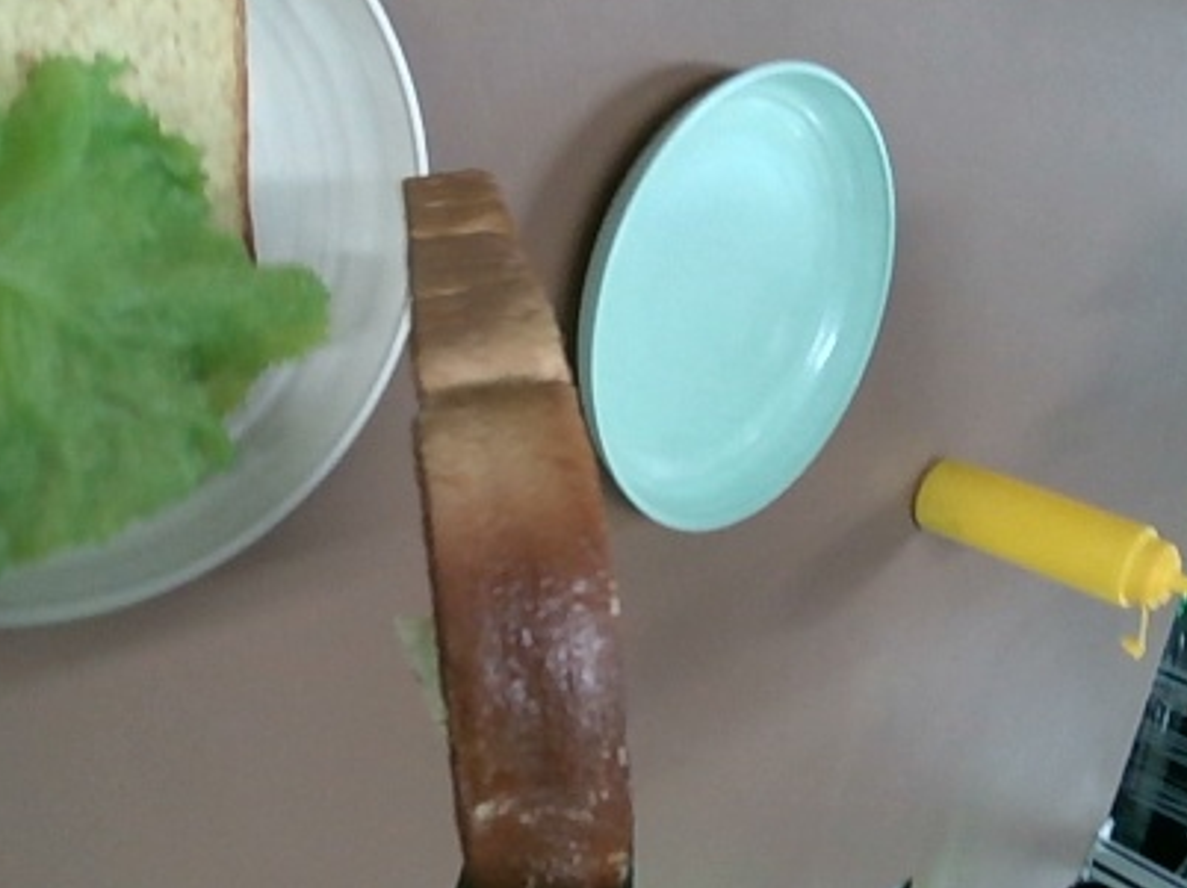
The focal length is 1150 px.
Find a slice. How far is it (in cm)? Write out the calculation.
Pixel: (521, 606)
Edges: (430, 570), (609, 550)
Apparent span = √((609 - 430)² + (570 - 550)²) = 180 px
Real span ≈ 2.0 cm
Distance from the camera = focal length · real span / apparent span = 1150 · 2.0 / 180 = 12.8 cm
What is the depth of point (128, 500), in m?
0.297
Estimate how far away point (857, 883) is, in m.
0.873
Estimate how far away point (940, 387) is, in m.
0.700
